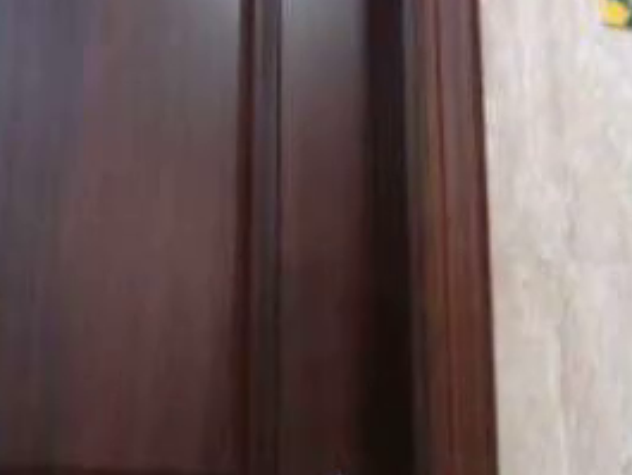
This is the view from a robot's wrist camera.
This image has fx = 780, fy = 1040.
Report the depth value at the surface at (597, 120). It's 34.1 inches away.
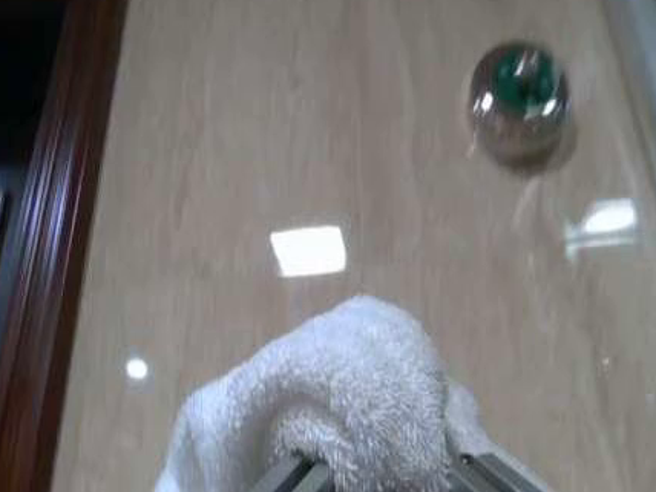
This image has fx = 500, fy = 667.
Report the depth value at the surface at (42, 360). It's 15.7 inches away.
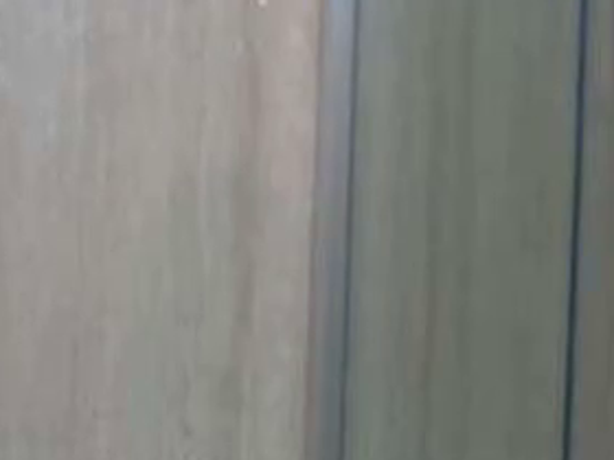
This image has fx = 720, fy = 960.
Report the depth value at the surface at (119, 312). It's 29.5 inches away.
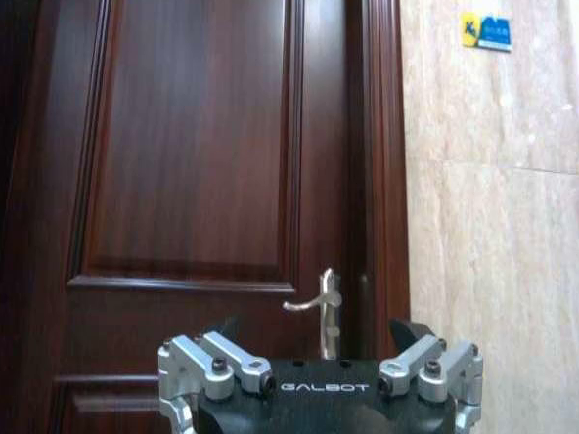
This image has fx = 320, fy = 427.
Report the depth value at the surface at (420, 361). It's 5.3 inches away.
